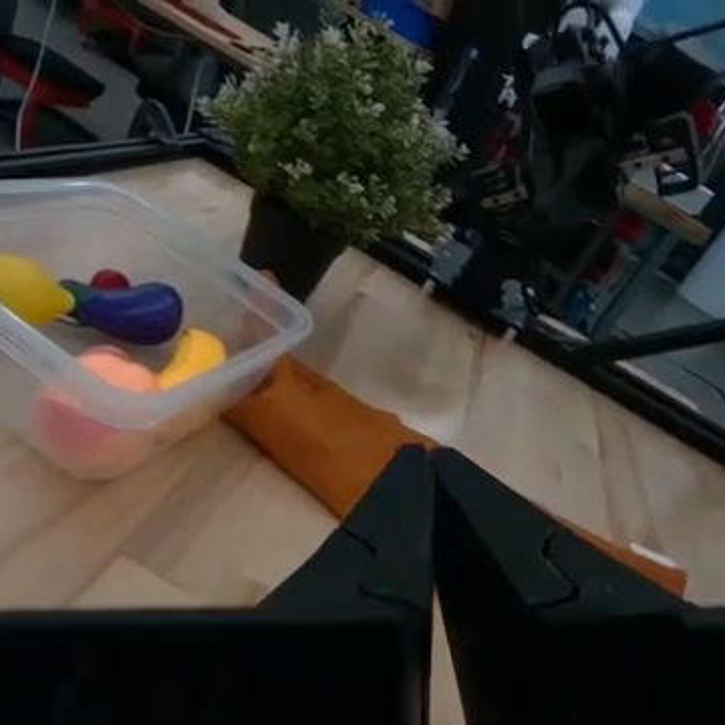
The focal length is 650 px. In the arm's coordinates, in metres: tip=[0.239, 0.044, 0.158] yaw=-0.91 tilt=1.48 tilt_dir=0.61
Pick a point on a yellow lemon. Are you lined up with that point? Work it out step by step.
Yellow lemon: pixel (21, 286)
Spot straight below the gripper: below the image
Offset right in the image ≈ -0.144 m
Offset up in the image ≈ 0.219 m
Image right, in the arm's axes = (cos(yaw), sin(yaw)) = (cos(-0.91), sin(-0.91)) = (0.614, -0.790)
Image up, in the arm's axes = (-sin(yaw), cos(yaw)) = (0.790, 0.614)
Move = offset right × image right + offset up × image up = -0.144 × (0.614, -0.790) + 0.219 × (0.790, 0.614) = (0.085, 0.248) m
New position = tip + move = (0.239, 0.044) + (0.085, 0.248) = (0.324, 0.292) m
Distance to move = √(0.085² + 0.248²) = 0.262 m
Lined up (within 0.02 m)? 0.262 ≥ 0.02, so no
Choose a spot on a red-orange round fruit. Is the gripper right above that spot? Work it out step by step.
Red-orange round fruit: pixel (95, 395)
Spot straight below the gripper: below the image
Offset right in the image ≈ -0.076 m
Offset up in the image ≈ 0.127 m
Image right, in the arm's axes = (cos(yaw), sin(yaw)) = (cos(-0.91), sin(-0.91)) = (0.614, -0.790)
Image up, in the arm's axes = (-sin(yaw), cos(yaw)) = (0.790, 0.614)
Move = offset right × image right + offset up × image up = -0.076 × (0.614, -0.790) + 0.127 × (0.790, 0.614) = (0.054, 0.138) m
New position = tip + move = (0.239, 0.044) + (0.054, 0.138) = (0.293, 0.182) m
Distance to move = √(0.054² + 0.138²) = 0.148 m
Lined up (within 0.02 m)? 0.148 ≥ 0.02, so no
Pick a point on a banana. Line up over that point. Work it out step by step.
Banana: pixel (192, 353)
Spot straight below the gripper: below the image
Offset right in the image ≈ -0.055 m
Offset up in the image ≈ 0.232 m
Image right, in the arm's axes = (cos(yaw), sin(yaw)) = (cos(-0.91), sin(-0.91)) = (0.614, -0.790)
Image up, in the arm's axes = (-sin(yaw), cos(yaw)) = (0.790, 0.614)
Move = offset right × image right + offset up × image up = -0.055 × (0.614, -0.790) + 0.232 × (0.790, 0.614) = (0.150, 0.186) m
New position = tip + move = (0.239, 0.044) + (0.150, 0.186) = (0.389, 0.230) m
Distance to move = √(0.150² + 0.186²) = 0.239 m
Lined up before the move (within 0.02 m)? 0.239 ≥ 0.02, so no
